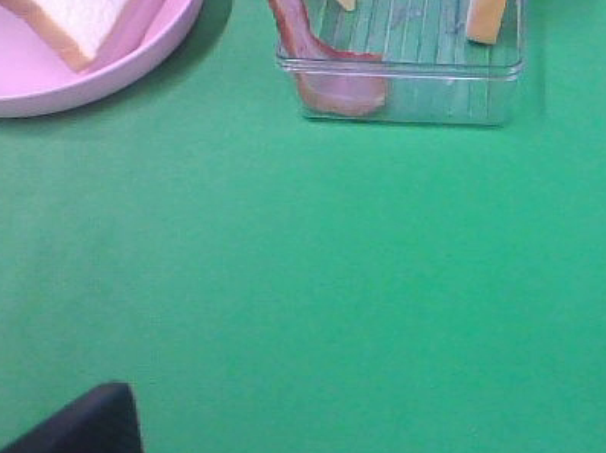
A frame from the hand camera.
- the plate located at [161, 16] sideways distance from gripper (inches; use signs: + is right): -6.1
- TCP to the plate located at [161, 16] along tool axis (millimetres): 405
